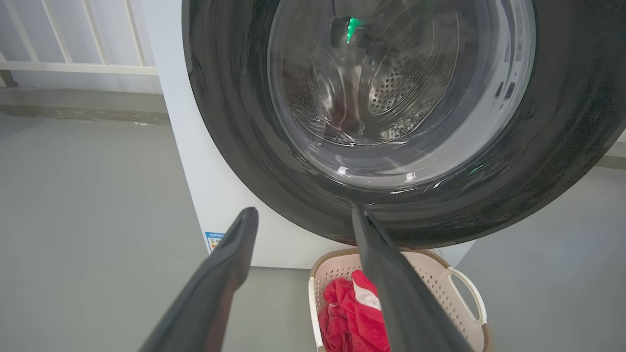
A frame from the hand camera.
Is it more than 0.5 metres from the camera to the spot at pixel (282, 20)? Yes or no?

no

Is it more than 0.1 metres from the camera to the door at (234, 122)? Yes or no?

yes

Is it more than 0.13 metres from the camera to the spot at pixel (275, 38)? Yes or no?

yes

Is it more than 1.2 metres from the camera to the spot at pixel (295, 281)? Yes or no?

no

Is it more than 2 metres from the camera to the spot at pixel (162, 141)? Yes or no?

no

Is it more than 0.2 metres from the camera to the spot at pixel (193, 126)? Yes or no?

yes

